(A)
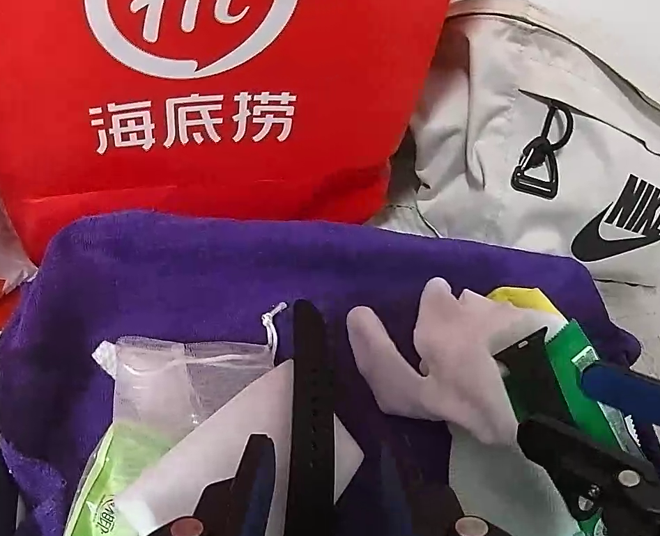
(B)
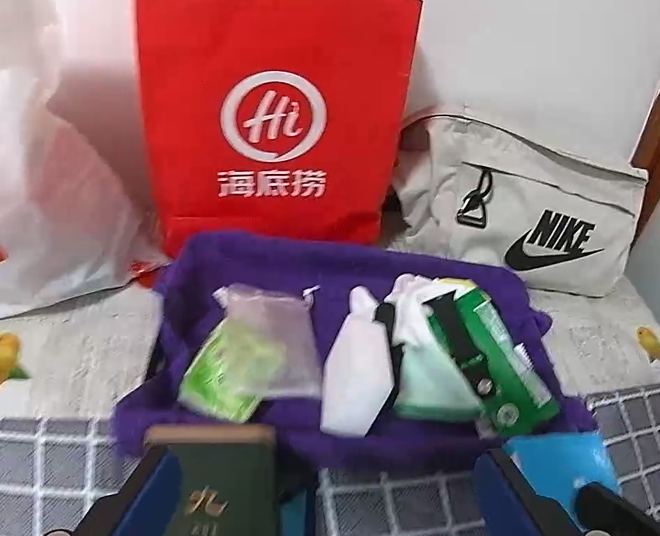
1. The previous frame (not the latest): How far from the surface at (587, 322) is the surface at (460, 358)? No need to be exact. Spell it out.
thirteen centimetres
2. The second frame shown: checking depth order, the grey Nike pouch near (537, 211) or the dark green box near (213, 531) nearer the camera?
the dark green box
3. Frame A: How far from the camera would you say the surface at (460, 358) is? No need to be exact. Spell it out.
seventeen centimetres
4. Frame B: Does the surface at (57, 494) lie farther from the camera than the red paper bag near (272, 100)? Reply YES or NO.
NO
